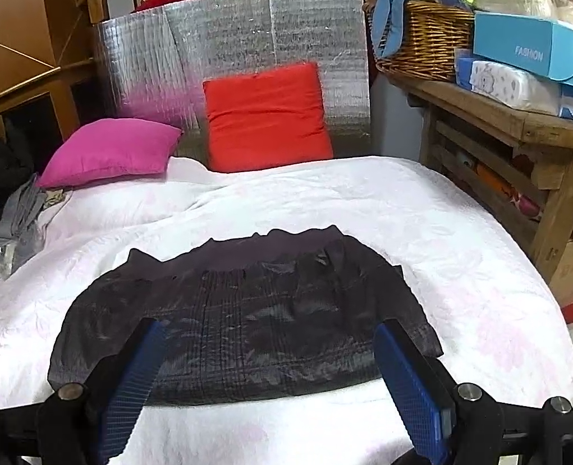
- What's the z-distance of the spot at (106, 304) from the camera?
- 497 millimeters
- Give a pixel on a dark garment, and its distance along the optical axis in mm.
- (249, 326), 435 millimeters
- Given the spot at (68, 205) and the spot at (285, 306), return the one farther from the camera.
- The spot at (68, 205)
